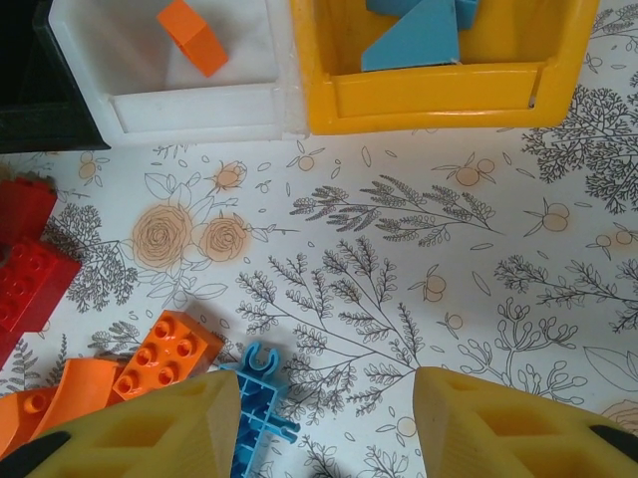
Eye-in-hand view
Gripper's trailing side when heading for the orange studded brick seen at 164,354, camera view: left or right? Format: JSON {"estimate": "right"}
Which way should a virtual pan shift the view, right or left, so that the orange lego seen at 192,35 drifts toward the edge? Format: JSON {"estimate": "right"}
